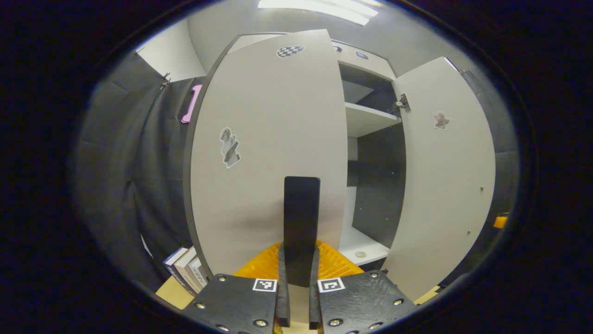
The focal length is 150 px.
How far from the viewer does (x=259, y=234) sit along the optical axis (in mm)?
182

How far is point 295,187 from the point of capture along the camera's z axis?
0.12 meters

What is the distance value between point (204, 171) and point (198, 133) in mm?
60

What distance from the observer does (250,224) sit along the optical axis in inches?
7.09

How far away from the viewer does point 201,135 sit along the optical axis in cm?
16.9

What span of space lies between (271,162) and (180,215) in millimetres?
760

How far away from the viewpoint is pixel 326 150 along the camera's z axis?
0.20 metres

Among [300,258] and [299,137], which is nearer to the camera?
[300,258]

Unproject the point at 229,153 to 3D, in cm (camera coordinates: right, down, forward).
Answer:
(-8.6, -2.3, 17.7)

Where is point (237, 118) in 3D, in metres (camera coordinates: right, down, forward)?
(-0.078, -0.078, 0.179)

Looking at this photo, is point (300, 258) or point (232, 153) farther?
point (232, 153)

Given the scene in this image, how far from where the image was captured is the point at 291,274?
10.8 centimetres

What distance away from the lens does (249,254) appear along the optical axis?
0.18 meters

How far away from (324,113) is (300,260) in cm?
21.0

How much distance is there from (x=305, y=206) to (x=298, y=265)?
0.07 metres

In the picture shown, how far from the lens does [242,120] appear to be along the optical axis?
0.18m

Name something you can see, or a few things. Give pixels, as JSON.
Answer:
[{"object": "shelves", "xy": [370, 118]}]

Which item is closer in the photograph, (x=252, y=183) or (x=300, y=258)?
(x=300, y=258)
